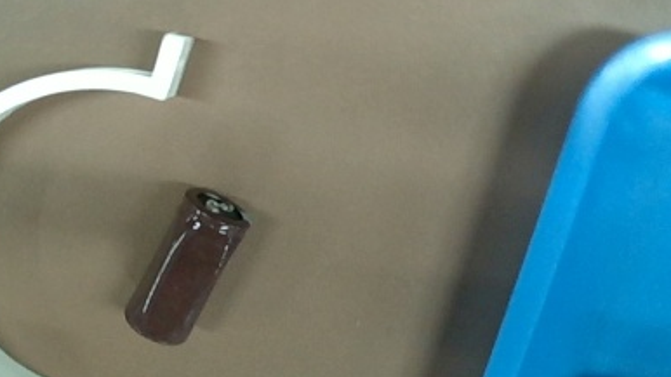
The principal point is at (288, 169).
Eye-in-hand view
[request] Assuming the axes x right, y down, z forward, what is the location of the brown cylindrical electrolytic capacitor in meters relative to the camera?
[reply] -0.032, 0.024, 0.268
